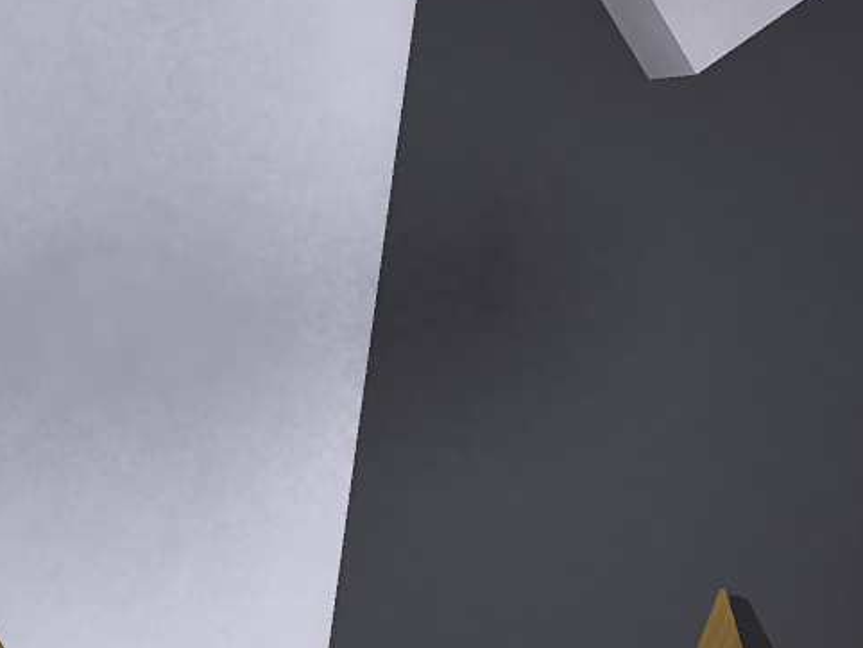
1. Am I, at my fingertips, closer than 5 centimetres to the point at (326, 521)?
No.
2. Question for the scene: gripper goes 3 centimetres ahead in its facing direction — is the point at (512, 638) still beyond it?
Yes.
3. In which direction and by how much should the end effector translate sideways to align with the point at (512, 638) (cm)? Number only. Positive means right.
+3.6
